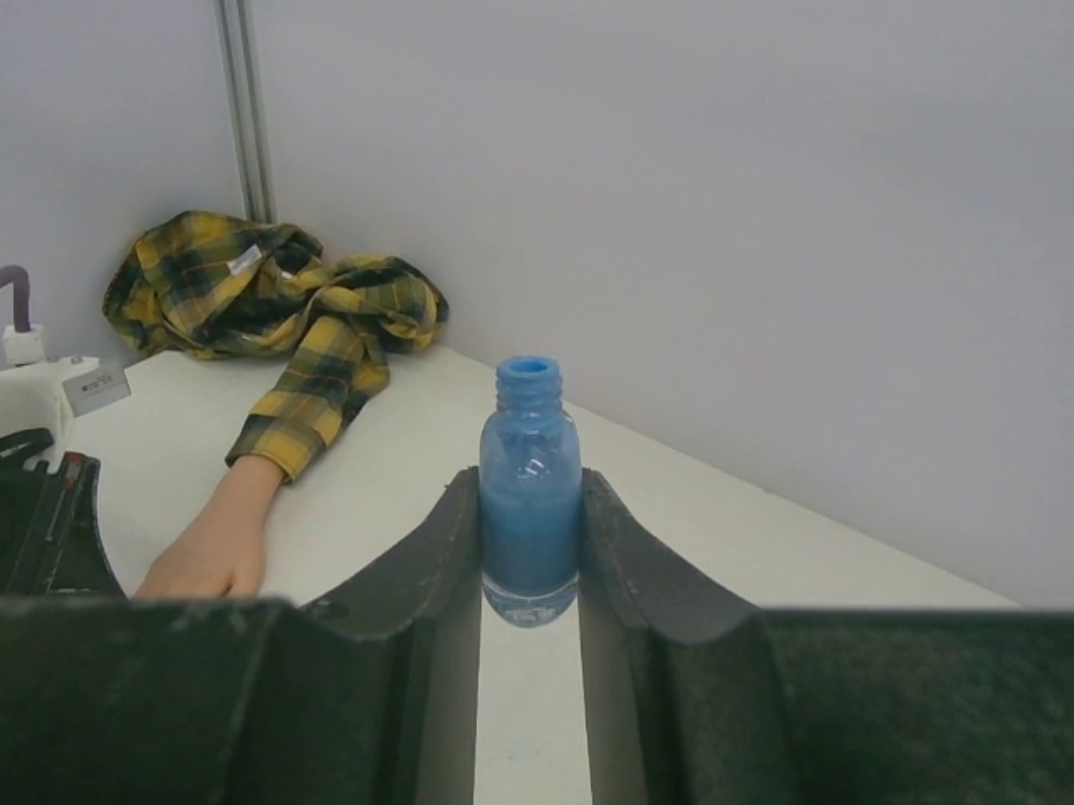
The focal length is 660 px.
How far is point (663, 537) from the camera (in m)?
0.642
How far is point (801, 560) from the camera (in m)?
0.636
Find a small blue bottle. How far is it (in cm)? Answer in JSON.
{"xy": [531, 457], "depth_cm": 12.4}
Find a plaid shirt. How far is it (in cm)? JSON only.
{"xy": [210, 285], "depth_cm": 78.7}
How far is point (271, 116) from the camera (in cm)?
83.0
